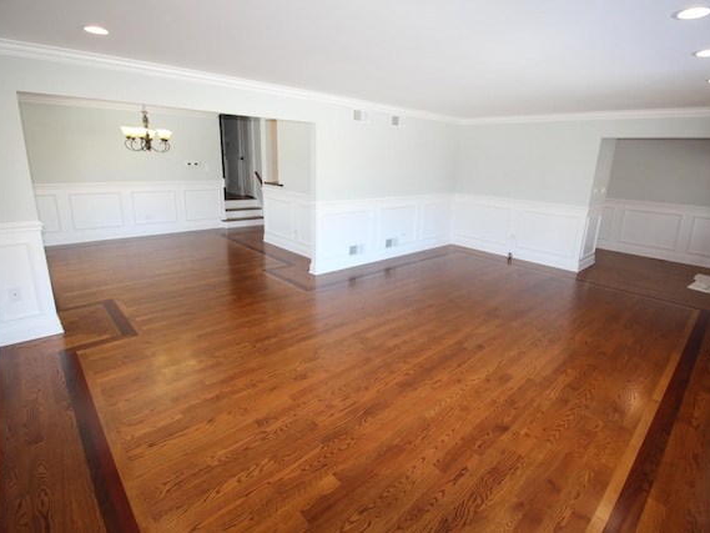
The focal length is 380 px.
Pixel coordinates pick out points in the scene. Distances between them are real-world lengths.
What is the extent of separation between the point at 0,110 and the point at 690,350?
6296mm

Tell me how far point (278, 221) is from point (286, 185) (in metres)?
0.71

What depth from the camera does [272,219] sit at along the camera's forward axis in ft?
23.1

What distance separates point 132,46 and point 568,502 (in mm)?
4187

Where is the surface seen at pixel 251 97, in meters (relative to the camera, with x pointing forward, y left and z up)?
(4.24, 1.14, 1.85)

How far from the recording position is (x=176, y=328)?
3.80 metres

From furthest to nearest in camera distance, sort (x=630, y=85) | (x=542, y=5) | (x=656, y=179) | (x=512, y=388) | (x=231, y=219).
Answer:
(x=231, y=219) > (x=656, y=179) > (x=630, y=85) > (x=512, y=388) > (x=542, y=5)

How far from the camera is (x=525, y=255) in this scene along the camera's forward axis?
259 inches

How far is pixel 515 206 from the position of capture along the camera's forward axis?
657cm

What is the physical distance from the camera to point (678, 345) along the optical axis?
3660mm

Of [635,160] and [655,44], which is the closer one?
[655,44]

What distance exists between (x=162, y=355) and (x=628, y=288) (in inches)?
228

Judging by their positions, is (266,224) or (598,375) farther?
(266,224)

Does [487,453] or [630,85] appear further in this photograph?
[630,85]

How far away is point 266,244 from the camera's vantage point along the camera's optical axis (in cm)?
718

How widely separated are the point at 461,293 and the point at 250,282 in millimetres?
2791

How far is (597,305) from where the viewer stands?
462 cm

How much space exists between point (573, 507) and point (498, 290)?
3387 millimetres

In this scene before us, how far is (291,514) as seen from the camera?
190 centimetres

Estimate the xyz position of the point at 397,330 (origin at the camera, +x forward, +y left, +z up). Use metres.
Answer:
(3.90, -0.44, -0.65)

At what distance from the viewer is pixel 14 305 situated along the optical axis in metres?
3.44

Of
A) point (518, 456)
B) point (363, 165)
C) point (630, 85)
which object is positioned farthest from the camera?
point (363, 165)

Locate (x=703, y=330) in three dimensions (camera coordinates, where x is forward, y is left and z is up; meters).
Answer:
(4.00, -3.74, -0.68)
